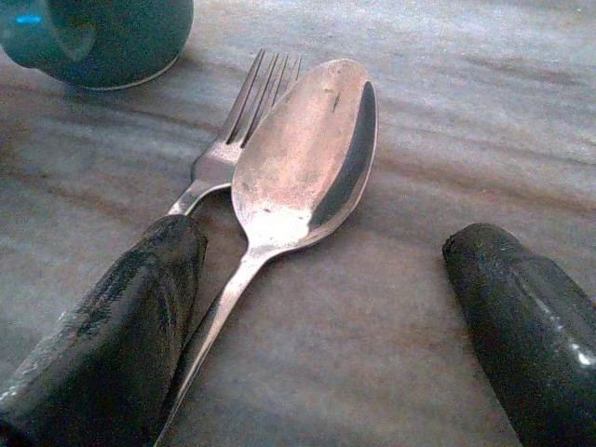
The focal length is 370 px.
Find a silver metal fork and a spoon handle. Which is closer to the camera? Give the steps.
Silver metal fork: pixel (214, 167), depth ≈ 12.6 cm
Spoon handle: pixel (199, 344), depth ≈ 9.0 cm
Depths: 9.0 < 12.6
Answer: spoon handle
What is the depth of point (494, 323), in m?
0.07
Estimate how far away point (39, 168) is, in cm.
13.2
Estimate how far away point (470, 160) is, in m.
0.13
